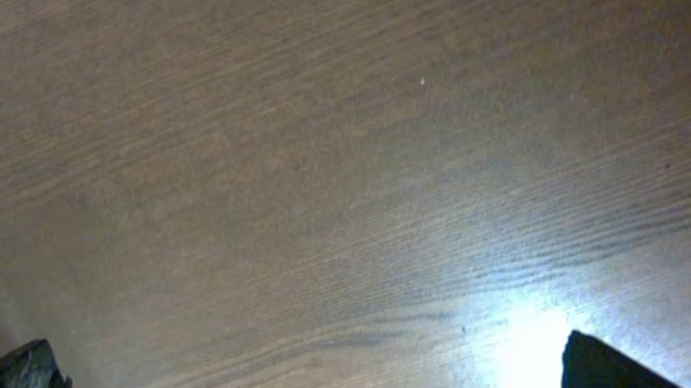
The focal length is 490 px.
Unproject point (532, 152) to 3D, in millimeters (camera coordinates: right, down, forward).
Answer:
(114, -26, 312)

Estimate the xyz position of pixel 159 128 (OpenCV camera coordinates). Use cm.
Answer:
(-11.6, -4.1, 29.2)

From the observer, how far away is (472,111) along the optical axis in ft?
1.000

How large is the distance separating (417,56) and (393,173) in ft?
0.235

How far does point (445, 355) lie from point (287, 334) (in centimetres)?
10.6

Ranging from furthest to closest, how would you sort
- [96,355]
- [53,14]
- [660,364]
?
[660,364] → [96,355] → [53,14]

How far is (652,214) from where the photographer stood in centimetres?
32.5

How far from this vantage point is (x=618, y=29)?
0.994 feet

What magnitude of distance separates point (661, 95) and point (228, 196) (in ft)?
0.886

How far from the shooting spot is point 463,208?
315mm

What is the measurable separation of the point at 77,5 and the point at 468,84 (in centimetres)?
24.1

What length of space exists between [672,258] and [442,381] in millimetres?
165

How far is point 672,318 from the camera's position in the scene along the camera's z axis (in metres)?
0.338

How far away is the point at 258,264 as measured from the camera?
31.2 centimetres

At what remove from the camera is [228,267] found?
311mm

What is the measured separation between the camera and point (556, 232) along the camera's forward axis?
322 millimetres

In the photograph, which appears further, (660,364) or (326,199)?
(660,364)

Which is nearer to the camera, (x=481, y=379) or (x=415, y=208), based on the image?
(x=415, y=208)

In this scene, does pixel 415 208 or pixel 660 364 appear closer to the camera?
pixel 415 208

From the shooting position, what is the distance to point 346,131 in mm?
301

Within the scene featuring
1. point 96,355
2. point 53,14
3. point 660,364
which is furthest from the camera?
point 660,364

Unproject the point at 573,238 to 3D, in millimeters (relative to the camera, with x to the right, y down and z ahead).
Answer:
(143, 28, 324)

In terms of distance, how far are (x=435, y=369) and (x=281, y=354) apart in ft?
0.340
